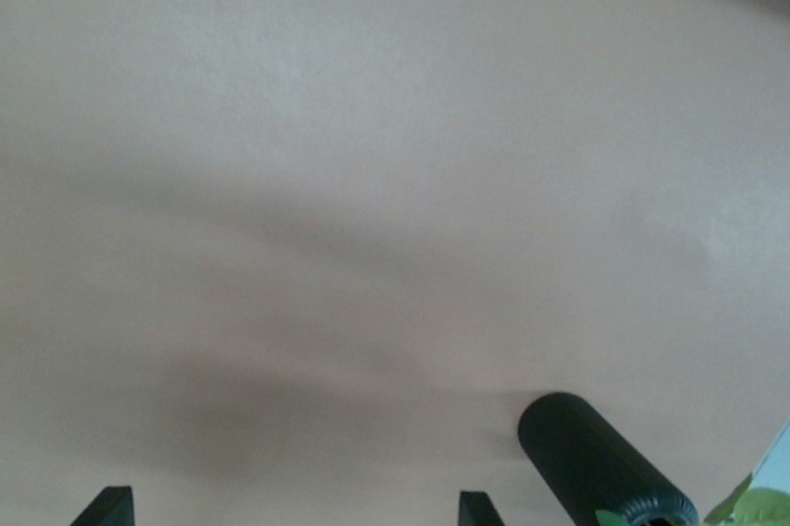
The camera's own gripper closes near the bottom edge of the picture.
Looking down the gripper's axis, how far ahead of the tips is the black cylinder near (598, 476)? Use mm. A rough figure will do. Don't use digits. three hundred twenty-seven millimetres
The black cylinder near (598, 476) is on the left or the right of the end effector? right
